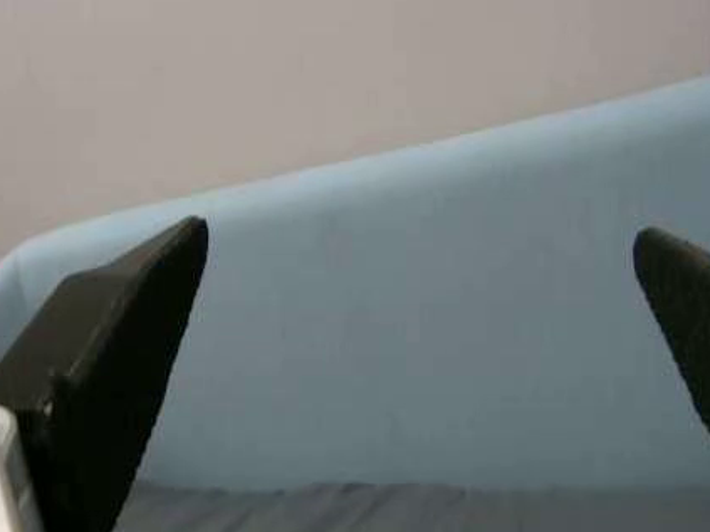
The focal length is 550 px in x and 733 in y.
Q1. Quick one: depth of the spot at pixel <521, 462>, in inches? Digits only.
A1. 30.0

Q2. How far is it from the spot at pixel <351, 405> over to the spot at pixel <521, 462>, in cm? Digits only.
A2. 25.3

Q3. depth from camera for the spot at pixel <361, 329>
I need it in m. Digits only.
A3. 0.812

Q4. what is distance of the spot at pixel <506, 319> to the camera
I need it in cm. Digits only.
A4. 73.4

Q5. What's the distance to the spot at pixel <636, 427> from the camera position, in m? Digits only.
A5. 0.702

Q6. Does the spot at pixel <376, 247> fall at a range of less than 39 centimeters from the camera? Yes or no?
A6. no

